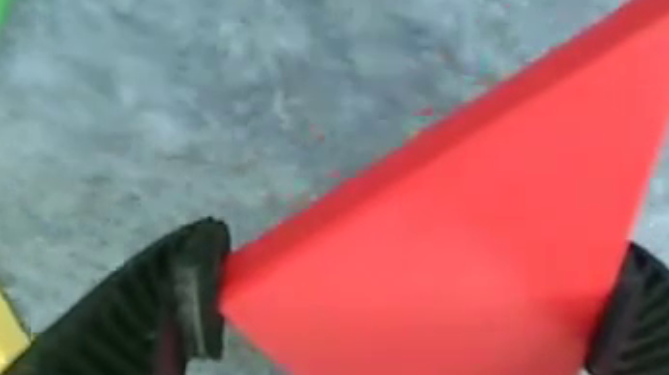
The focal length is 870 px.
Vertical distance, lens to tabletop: 112 mm
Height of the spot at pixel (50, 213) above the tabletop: 0 mm
